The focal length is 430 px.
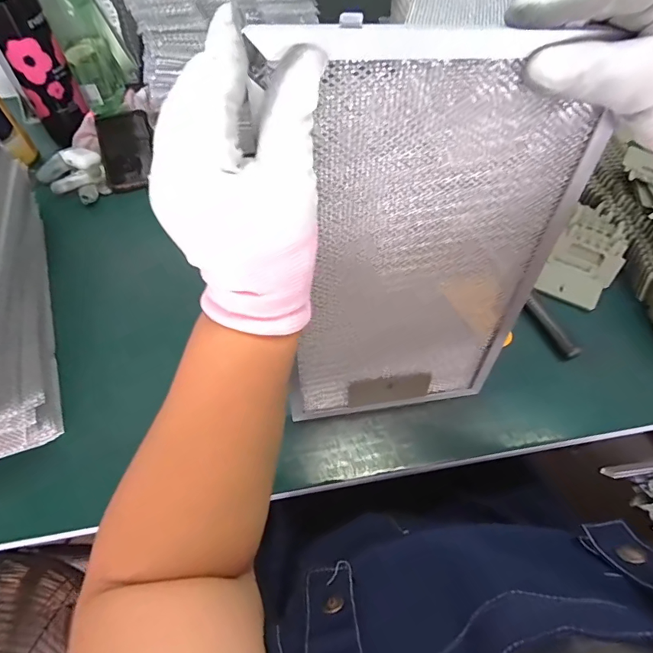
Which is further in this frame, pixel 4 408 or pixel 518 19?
pixel 4 408

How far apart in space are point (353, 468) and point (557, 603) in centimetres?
26.0

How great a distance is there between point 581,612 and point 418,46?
266mm

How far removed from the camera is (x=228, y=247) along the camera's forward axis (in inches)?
8.34

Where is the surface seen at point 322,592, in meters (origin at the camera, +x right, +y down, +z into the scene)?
(-0.003, 0.156, 0.246)

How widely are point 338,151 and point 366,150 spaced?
16 millimetres

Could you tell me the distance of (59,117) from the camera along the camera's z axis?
66.5cm

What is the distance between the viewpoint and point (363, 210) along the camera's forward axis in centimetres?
27.8

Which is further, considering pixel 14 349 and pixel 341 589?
pixel 14 349

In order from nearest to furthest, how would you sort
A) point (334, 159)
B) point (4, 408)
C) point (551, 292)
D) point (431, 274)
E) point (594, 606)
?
1. point (594, 606)
2. point (334, 159)
3. point (431, 274)
4. point (4, 408)
5. point (551, 292)

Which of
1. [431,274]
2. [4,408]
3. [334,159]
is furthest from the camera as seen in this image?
[4,408]

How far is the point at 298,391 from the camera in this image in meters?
0.430

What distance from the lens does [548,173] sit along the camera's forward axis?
0.921 ft

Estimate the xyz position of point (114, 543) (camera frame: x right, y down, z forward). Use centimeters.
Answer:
(-12.1, 12.4, 23.8)

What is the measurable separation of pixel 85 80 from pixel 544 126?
766mm

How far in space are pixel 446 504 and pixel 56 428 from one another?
45.8 centimetres

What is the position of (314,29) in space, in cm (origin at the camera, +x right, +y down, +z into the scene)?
(-0.6, -12.8, 19.5)

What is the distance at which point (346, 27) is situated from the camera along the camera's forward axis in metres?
0.196

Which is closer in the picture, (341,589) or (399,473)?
(341,589)

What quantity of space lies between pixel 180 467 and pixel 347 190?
0.193m

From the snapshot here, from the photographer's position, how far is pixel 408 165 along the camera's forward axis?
259mm

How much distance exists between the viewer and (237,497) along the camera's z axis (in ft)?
0.871

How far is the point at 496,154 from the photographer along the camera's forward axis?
0.264 metres
